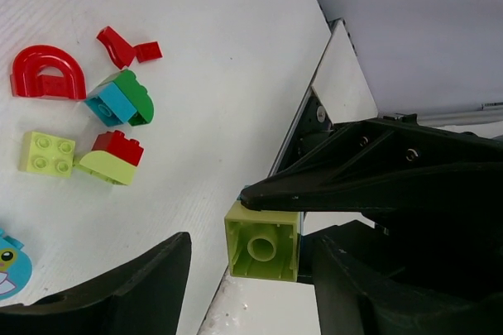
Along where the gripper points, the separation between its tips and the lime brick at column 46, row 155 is 4 inches.
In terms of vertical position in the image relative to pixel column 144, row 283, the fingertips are further up.
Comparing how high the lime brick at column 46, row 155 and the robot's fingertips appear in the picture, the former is higher.
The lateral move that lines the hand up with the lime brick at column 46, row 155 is 6 inches left.
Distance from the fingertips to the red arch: 9 inches.
